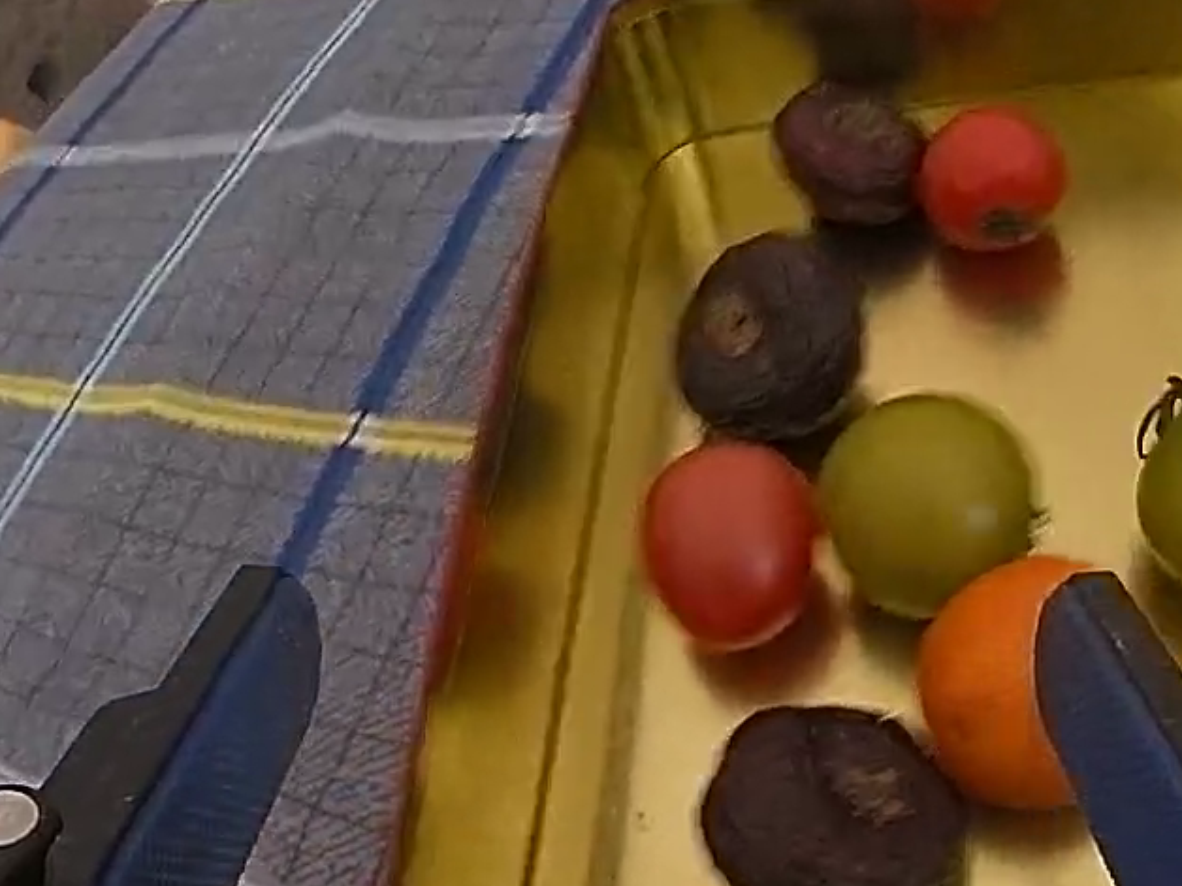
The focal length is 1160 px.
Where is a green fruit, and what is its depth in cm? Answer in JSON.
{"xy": [923, 490], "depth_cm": 17.4}
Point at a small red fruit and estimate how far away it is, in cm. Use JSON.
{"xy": [996, 166], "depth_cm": 23.0}
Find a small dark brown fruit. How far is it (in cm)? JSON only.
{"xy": [849, 149], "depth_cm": 24.7}
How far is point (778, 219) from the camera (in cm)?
27.3
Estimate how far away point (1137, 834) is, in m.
0.080
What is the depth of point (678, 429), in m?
0.234
